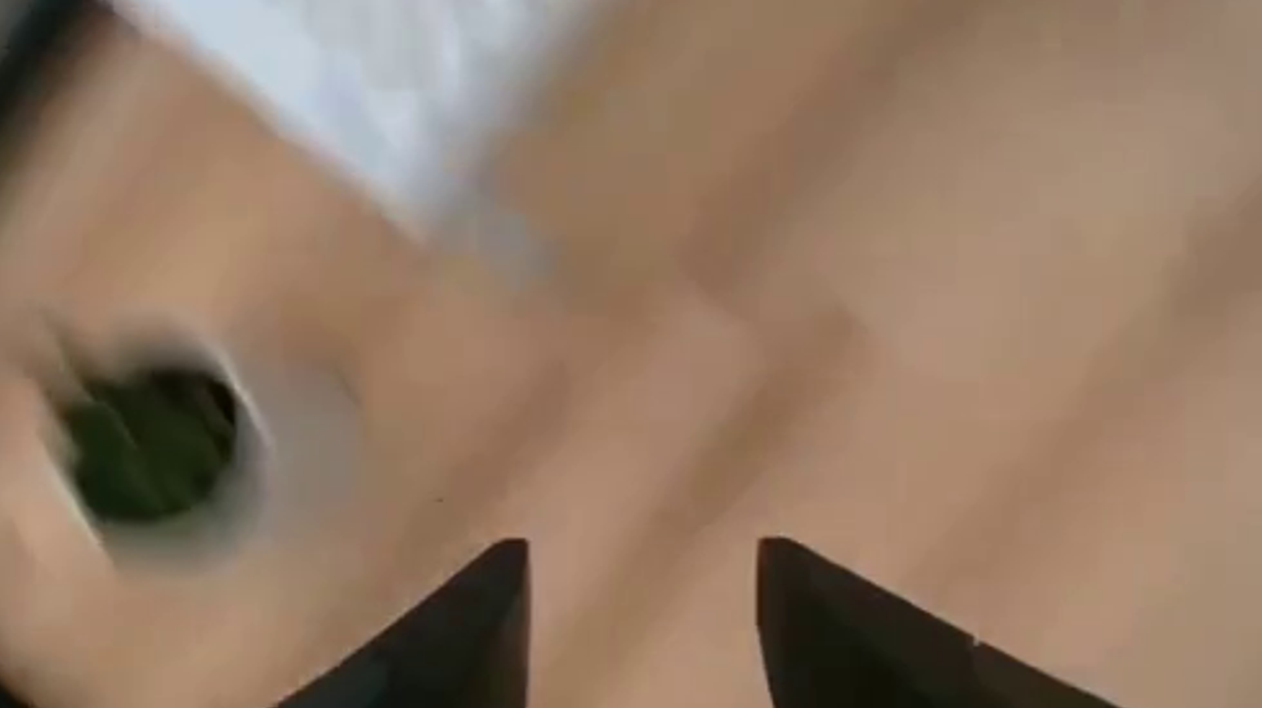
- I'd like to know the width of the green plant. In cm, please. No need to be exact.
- 5 cm
